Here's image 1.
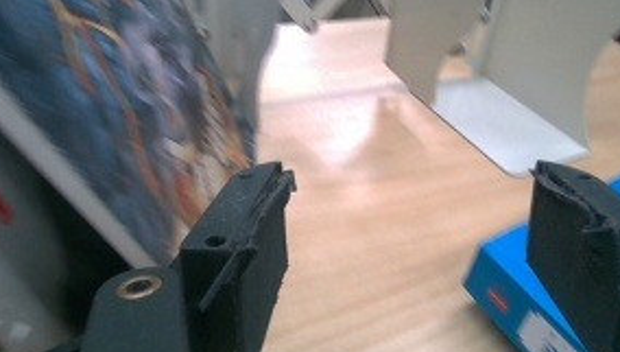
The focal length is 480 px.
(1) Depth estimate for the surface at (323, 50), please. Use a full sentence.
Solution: The z-distance from the camera to the surface at (323, 50) is 0.453 m.
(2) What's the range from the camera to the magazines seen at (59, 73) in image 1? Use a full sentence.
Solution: From where the picture was taken, the magazines seen at (59, 73) in image 1 is about 0.137 m away.
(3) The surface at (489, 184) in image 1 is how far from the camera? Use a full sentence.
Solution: The z-distance from the camera to the surface at (489, 184) in image 1 is 0.311 m.
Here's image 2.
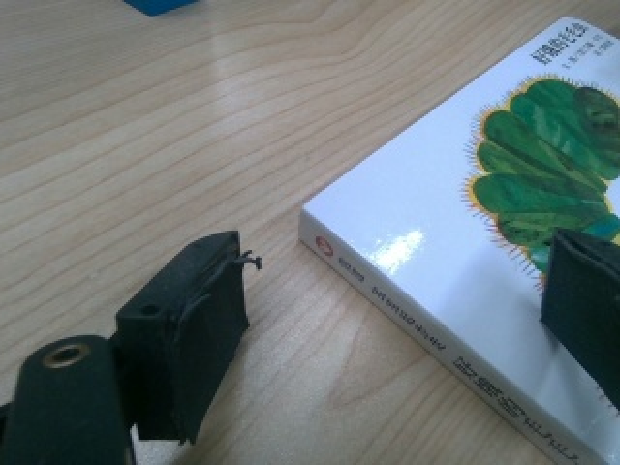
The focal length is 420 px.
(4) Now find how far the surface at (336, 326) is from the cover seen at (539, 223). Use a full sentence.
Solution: distance from the cover seen at (539, 223) to the surface at (336, 326) is roughly 0.066 m
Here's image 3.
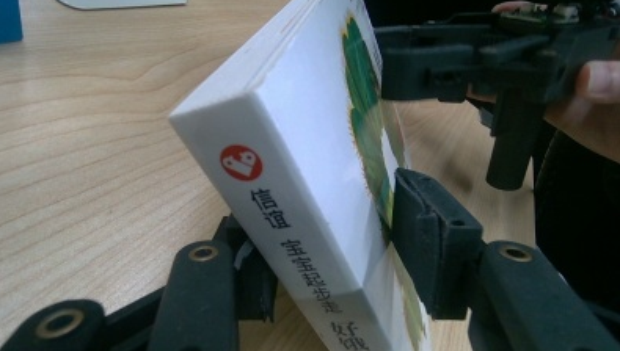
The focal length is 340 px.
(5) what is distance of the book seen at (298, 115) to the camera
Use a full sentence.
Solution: Relative to the camera, the book seen at (298, 115) sits at a depth of 0.063 m.
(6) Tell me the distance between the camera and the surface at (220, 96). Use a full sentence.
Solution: The surface at (220, 96) has a depth from the camera of 0.055 m.
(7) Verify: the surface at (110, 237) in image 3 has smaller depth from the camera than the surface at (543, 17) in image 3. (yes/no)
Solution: yes
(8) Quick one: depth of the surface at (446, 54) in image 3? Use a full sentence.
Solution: The surface at (446, 54) in image 3 is at a depth of 0.154 m.
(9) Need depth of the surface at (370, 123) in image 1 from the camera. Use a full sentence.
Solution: The surface at (370, 123) in image 1 sits 0.360 m from the camera.
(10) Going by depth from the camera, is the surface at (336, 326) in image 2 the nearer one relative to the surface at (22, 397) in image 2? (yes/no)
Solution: no
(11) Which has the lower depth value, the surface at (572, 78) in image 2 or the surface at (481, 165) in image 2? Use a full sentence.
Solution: Depth-wise, of the surface at (572, 78) in image 2 and the surface at (481, 165) in image 2, the nearer is the surface at (481, 165) in image 2.
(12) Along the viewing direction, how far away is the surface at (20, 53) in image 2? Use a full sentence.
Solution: From the lens, the surface at (20, 53) in image 2 is about 0.158 m away.
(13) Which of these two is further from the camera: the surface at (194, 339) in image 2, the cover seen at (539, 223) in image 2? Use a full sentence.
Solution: Between the cover seen at (539, 223) in image 2 and the surface at (194, 339) in image 2, the one that lies farther from the camera is the cover seen at (539, 223) in image 2.
